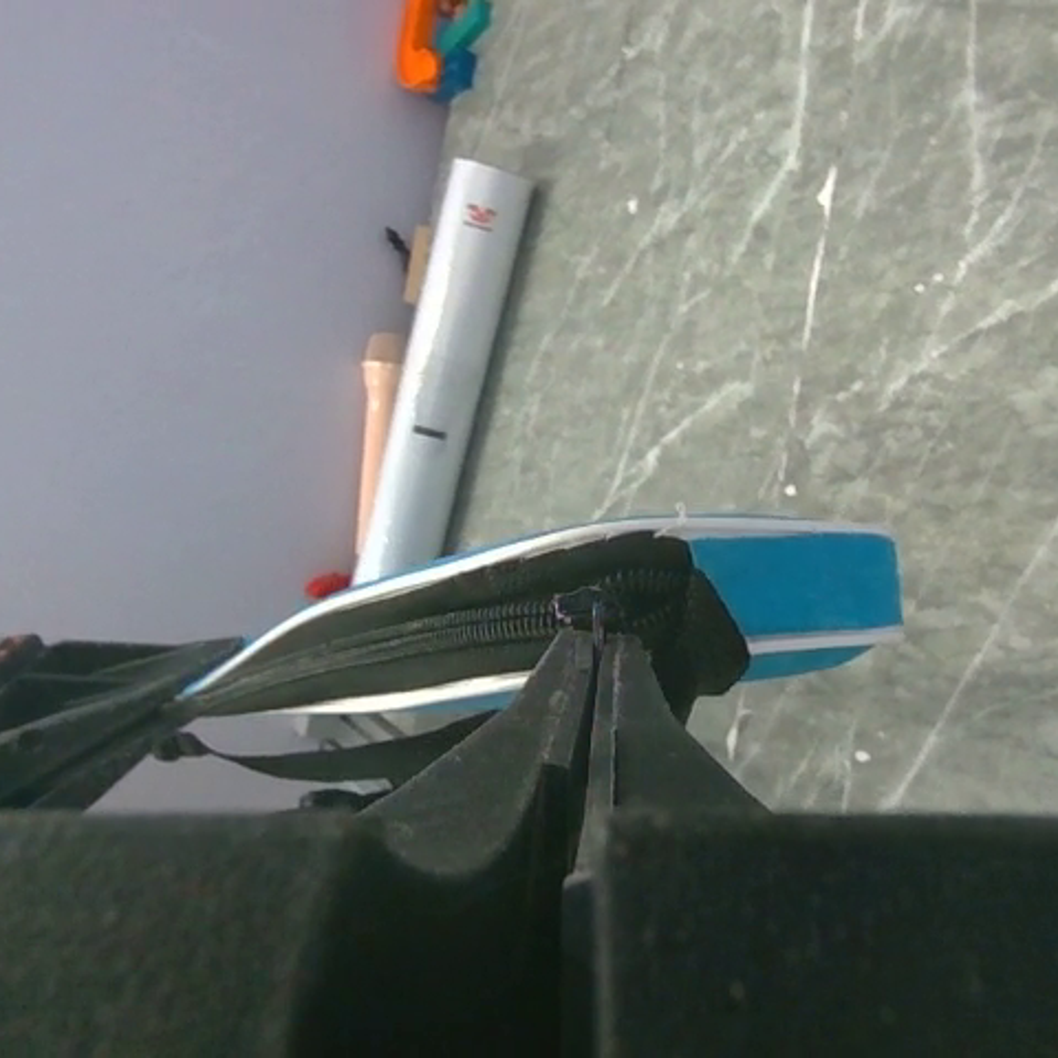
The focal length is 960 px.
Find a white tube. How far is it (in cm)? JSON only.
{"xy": [488, 197], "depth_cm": 71.7}
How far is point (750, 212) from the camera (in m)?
0.562
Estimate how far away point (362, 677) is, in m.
0.188
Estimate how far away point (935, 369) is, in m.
0.451
